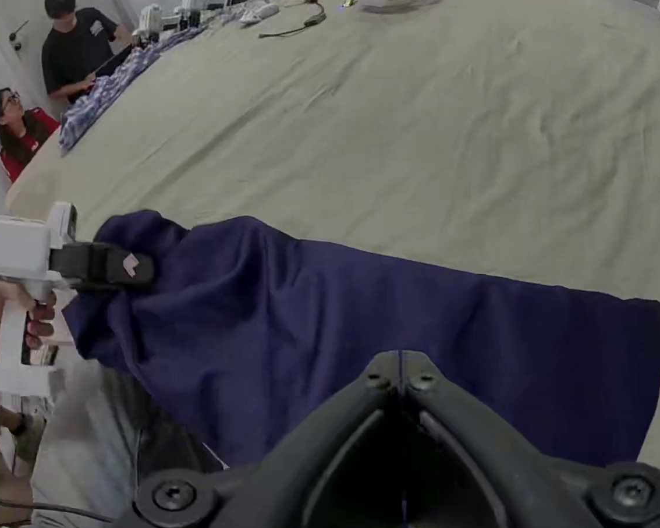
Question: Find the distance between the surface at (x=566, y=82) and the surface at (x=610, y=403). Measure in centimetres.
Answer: ~43.8 centimetres

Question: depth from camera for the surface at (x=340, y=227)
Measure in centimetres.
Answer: ~33.4 centimetres

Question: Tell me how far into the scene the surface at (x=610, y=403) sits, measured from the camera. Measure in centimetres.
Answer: ~15.8 centimetres

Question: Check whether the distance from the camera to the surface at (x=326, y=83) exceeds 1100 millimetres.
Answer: no

